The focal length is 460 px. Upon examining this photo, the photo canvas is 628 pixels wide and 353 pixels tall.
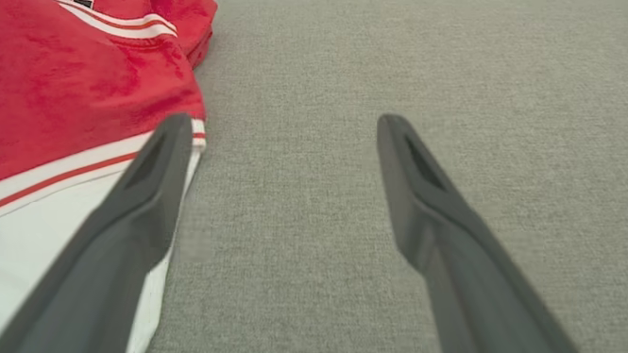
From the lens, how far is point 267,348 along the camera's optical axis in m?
0.194

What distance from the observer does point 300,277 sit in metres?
0.213

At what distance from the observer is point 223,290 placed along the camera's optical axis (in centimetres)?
20.7

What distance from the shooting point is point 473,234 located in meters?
0.082

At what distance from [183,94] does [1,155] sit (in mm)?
97

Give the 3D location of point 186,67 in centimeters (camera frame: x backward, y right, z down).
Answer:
(-25.6, -7.3, -6.2)

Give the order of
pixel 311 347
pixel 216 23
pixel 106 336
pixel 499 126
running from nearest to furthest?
pixel 106 336 < pixel 311 347 < pixel 499 126 < pixel 216 23

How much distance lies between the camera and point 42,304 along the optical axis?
0.064 m

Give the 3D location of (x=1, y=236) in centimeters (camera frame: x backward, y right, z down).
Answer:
(-21.1, -14.8, 2.9)

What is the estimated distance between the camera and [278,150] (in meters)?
0.263

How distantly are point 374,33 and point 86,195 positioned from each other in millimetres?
241

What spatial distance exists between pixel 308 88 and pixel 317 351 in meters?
0.167

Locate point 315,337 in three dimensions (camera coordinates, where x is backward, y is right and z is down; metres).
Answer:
(-0.198, 0.000, 0.064)

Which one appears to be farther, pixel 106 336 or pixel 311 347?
pixel 311 347

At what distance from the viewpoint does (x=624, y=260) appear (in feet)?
0.734

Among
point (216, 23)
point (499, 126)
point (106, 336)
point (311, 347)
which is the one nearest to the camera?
point (106, 336)

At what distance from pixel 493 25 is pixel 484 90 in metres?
0.094

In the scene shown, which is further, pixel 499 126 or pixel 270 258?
pixel 499 126

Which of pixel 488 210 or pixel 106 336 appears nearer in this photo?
pixel 106 336

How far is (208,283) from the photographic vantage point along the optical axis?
20.9 centimetres

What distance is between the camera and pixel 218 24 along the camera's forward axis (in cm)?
36.8

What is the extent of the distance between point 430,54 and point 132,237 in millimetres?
299

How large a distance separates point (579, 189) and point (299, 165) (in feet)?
0.469
